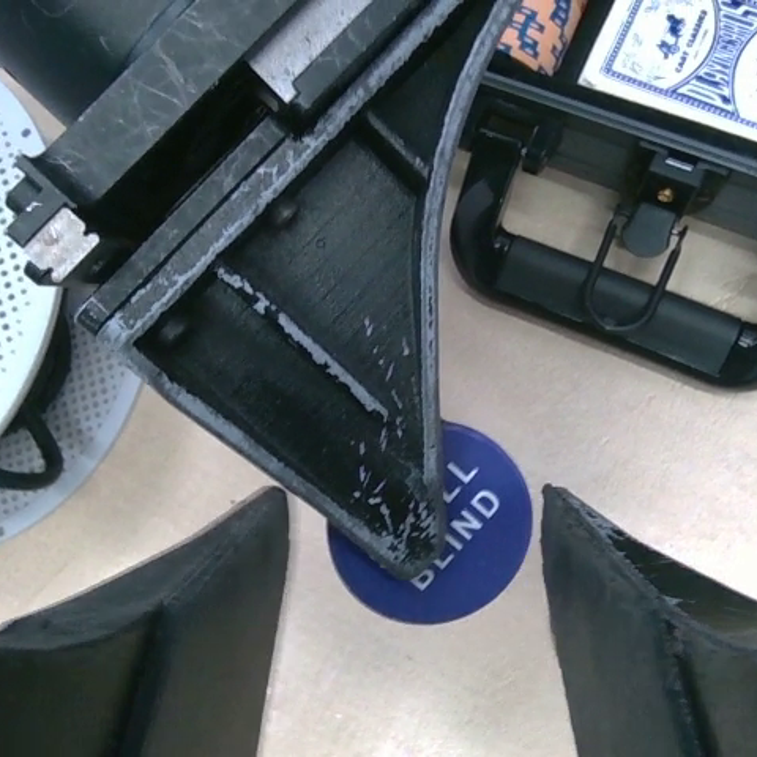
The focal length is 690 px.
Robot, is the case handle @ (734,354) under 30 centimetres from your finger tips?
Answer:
yes
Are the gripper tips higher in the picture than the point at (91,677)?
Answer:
yes
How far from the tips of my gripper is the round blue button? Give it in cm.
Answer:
2.1 centimetres
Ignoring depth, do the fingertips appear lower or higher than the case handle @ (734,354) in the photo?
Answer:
lower
